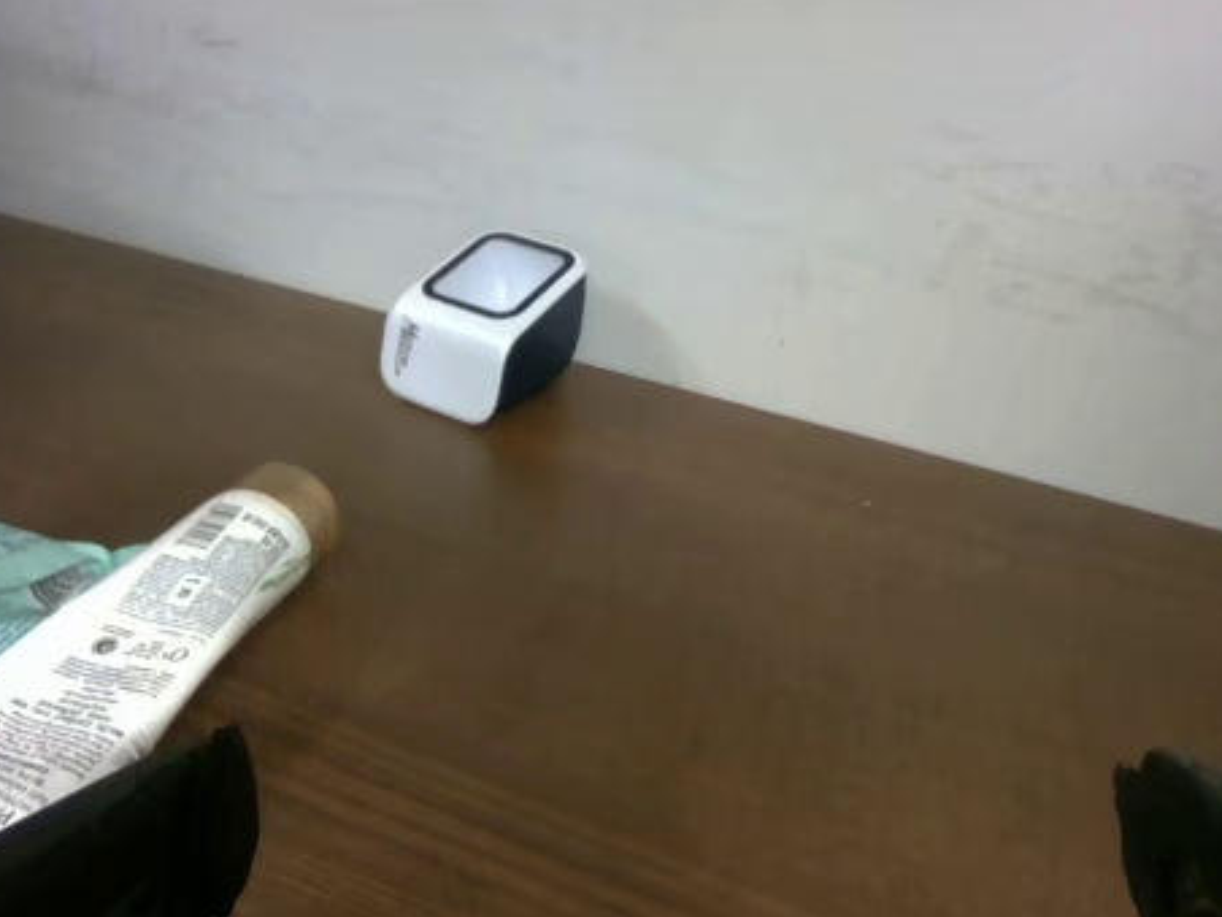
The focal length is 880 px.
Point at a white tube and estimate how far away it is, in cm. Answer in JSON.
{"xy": [66, 710], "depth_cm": 26.6}
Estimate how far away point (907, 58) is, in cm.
52.5
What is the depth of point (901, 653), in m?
0.42
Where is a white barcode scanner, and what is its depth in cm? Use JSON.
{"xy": [479, 339], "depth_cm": 52.5}
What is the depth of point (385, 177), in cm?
65.0
